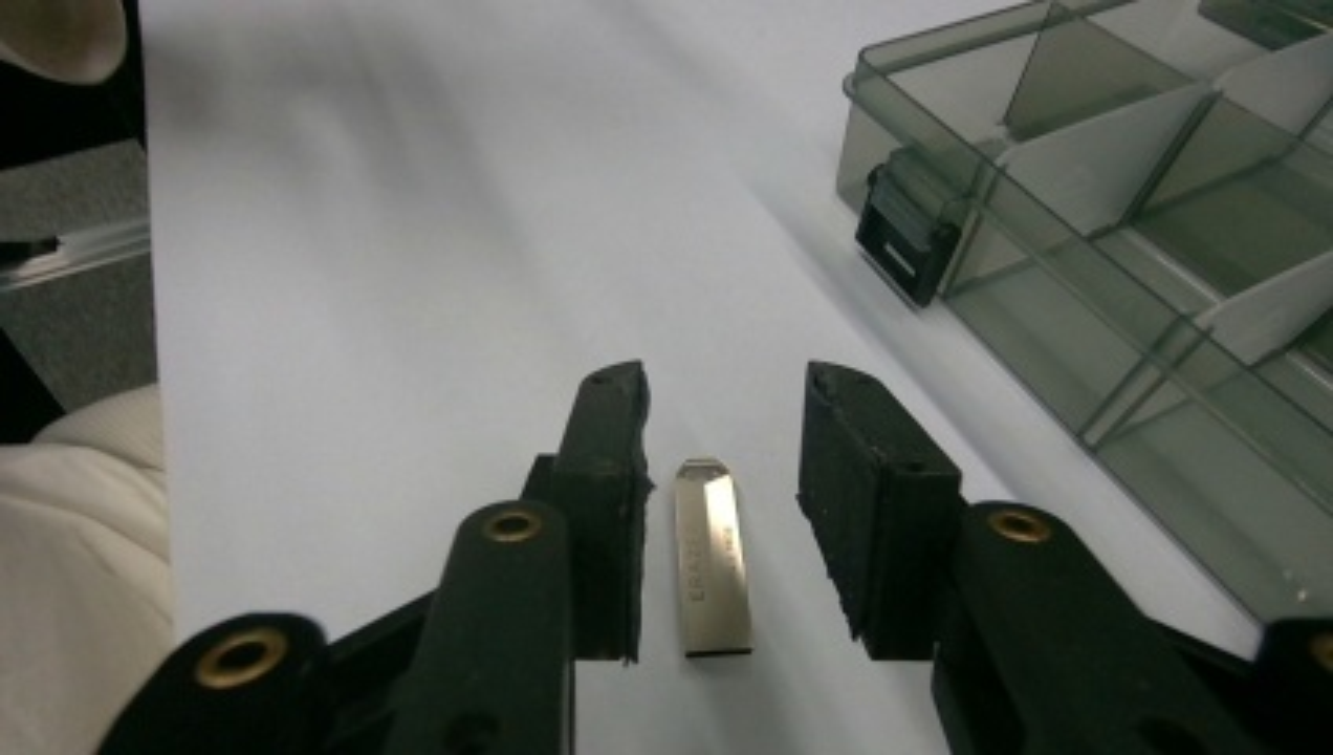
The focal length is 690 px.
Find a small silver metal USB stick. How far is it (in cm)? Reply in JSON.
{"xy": [715, 558], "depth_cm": 13.0}
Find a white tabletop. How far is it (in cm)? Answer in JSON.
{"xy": [391, 284], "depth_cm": 17.8}
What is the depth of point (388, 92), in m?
0.233
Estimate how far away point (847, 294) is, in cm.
17.4
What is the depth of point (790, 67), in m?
0.237
